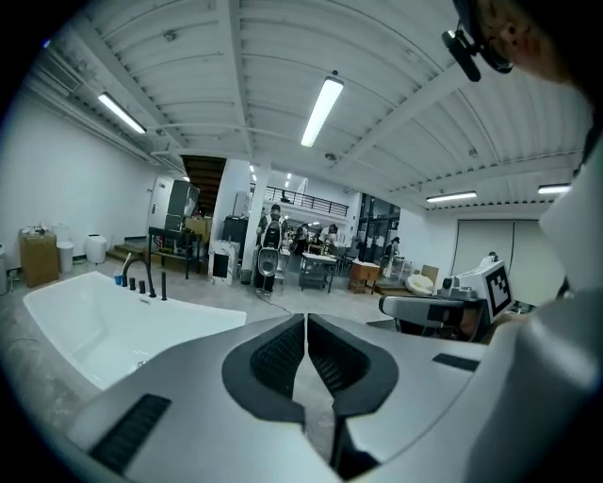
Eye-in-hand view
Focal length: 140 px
1. Guess how far the spot at column 318, row 166 is from the lens. Tell me briefly.
About 3.14 meters from the camera.
2. Depth to the spot at column 400, row 181, please. Tell me briefly.
Roughly 2.76 meters from the viewpoint.
3. Order the spot at column 177, row 275 and the spot at column 318, row 249 by distance to the camera: which is closest? Answer in a sentence.
The spot at column 177, row 275 is closer.
